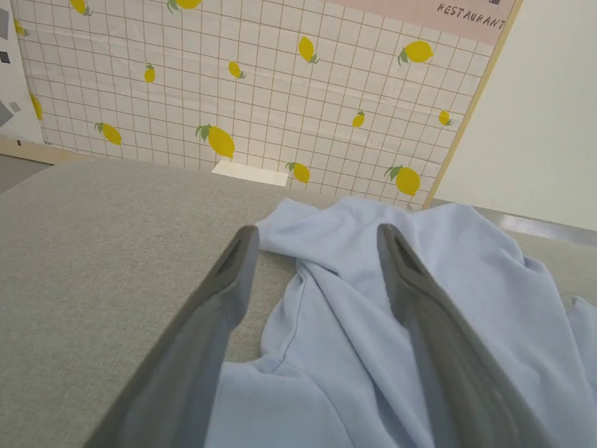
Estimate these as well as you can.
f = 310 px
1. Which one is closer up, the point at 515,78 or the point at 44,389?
point at 44,389
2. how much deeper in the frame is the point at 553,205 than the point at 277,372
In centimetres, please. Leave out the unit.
95.0
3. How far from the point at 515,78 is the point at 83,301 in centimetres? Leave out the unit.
119.3
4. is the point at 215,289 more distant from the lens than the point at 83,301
no
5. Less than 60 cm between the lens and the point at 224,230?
yes
